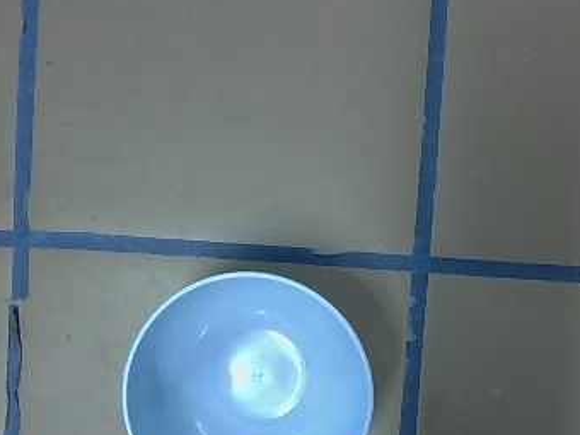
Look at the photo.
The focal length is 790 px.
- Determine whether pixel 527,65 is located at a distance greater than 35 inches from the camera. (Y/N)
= N.
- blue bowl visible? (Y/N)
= Y.
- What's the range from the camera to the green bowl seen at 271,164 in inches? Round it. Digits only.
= Not found.
